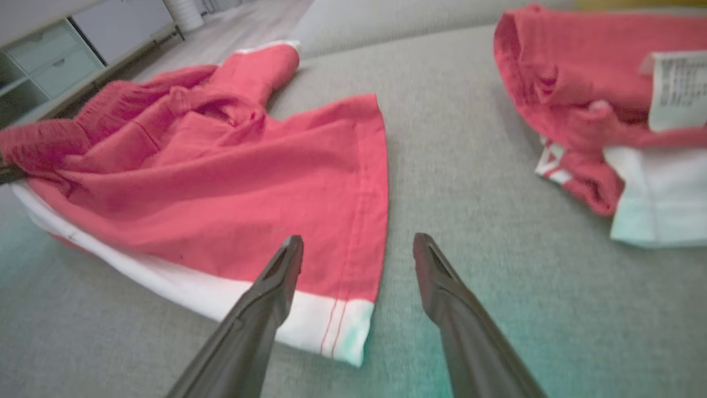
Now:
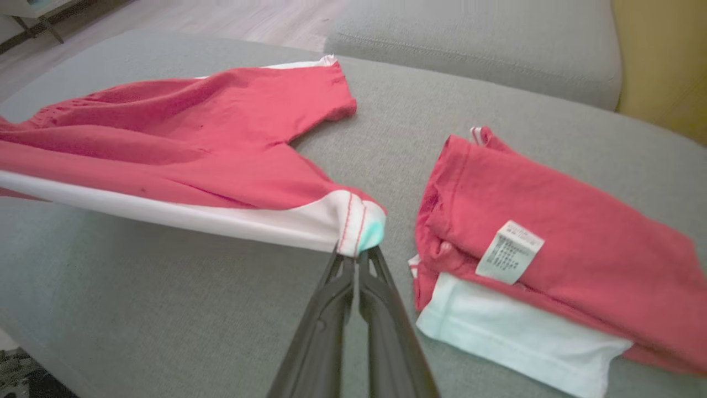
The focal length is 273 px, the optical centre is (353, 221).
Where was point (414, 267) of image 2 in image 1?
[554, 171]
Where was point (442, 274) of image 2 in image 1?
[607, 151]
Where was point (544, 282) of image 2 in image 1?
out of view
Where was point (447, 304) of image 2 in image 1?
[646, 184]
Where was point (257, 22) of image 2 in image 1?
hidden
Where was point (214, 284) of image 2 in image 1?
hidden
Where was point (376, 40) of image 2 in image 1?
[331, 46]
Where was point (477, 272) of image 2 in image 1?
[652, 128]
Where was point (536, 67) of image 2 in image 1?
[497, 14]
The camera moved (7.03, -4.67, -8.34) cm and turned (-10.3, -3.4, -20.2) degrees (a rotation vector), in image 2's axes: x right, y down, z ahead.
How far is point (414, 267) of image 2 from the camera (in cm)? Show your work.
Match in image 1: (554, 171)
Lens distortion: small
With the camera's turn undone = (554, 171) rotated by (10.3, 3.4, 20.2) degrees = (600, 198)
Disparity in x = 600 - 414 = 186 px
Pixels from centre = 600 - 353 = 247 px
Depth = (focal length * move right - pixels from centre * move ahead) / disparity = (273 * 7.03 - 247 * (-8.34)) / 186 = (1919.19 - (-2059.98)) / 186 = 3979.17 / 186 = 21.4 cm
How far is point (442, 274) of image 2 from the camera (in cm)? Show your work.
Match in image 1: (607, 151)
Lens distortion: too large to triangulate
Estimated depth ≈ 19.4 cm
